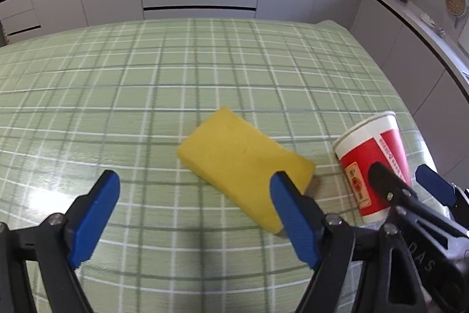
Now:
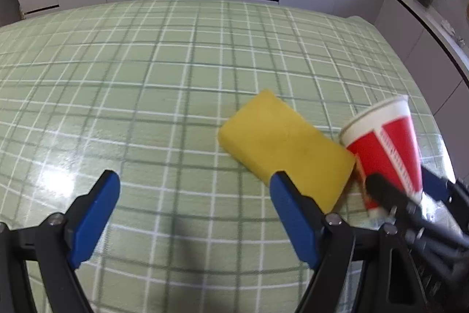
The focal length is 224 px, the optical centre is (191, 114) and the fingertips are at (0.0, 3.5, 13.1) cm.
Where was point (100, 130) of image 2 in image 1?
[74, 153]
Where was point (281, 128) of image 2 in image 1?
[238, 142]
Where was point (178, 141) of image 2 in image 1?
[143, 160]
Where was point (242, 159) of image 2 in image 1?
[201, 174]
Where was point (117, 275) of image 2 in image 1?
[94, 283]
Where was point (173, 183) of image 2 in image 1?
[139, 199]
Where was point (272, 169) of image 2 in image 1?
[229, 182]
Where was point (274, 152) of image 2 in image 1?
[232, 166]
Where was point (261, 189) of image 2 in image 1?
[220, 201]
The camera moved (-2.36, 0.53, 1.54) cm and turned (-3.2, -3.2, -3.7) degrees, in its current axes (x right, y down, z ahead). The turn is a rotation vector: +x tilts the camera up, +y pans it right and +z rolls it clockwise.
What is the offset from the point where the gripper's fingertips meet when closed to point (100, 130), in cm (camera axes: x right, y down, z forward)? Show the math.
In image 1: (74, 153)
Lens distortion: too large to triangulate
Depth ~ 19.2 cm
Right of the camera ~ -8.3 cm
Down from the camera ~ 1.5 cm
Offset = (right, down, depth) - fingertips = (-8.3, 1.5, 19.2) - (0.0, 3.5, 13.1) = (-8.3, -2.0, 6.1) cm
If I closed now, would that point be between the fingertips? no
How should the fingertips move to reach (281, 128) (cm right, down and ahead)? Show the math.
In image 1: (238, 142)
Lens distortion: too large to triangulate
Depth ~ 16.3 cm
Right of the camera ~ 6.9 cm
Down from the camera ~ 1.1 cm
Offset = (right, down, depth) - fingertips = (6.9, 1.1, 16.3) - (0.0, 3.5, 13.1) = (6.9, -2.4, 3.2) cm
If I closed now, would that point be between the fingertips? no
